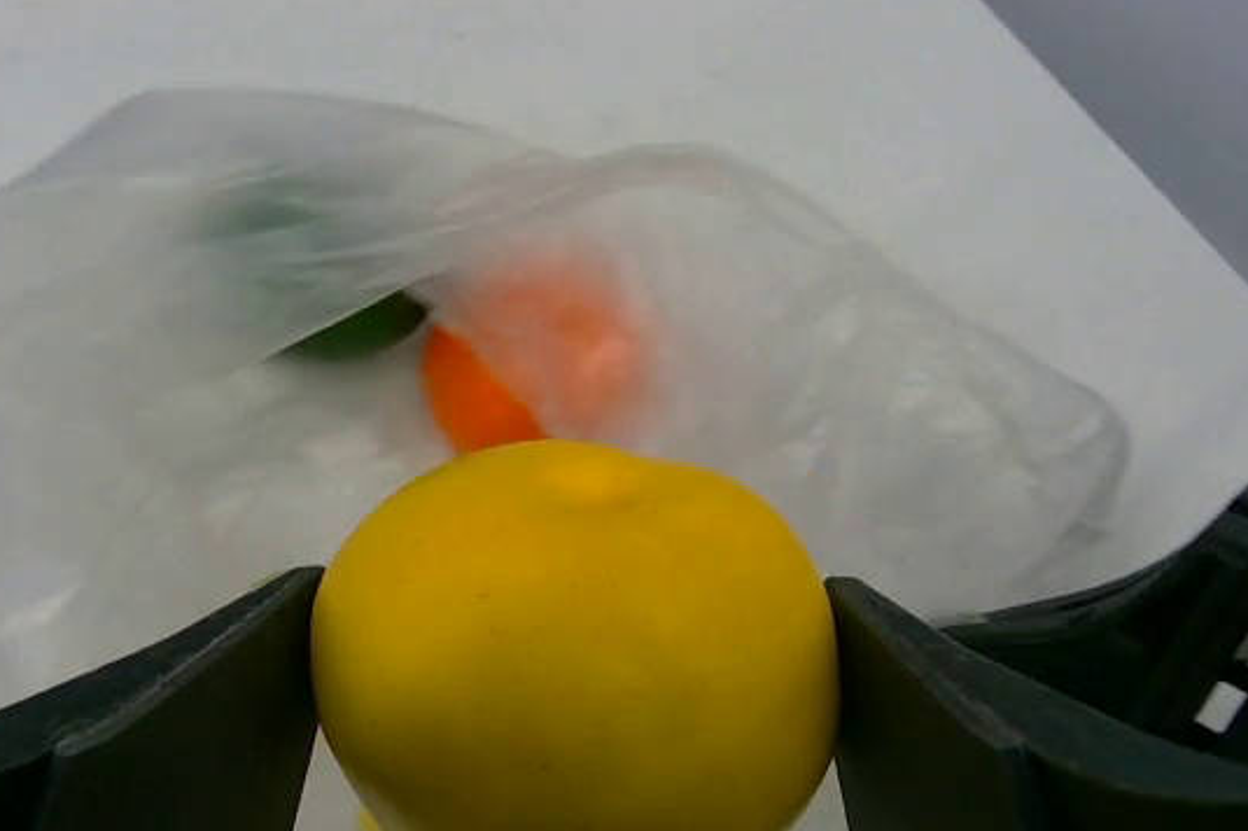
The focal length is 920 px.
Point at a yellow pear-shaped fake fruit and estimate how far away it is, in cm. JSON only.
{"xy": [577, 689], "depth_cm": 10.5}
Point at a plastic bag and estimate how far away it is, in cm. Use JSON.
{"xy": [878, 395], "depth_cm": 39.9}
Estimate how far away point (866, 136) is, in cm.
44.7
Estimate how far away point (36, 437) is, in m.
0.311
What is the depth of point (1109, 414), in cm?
42.7
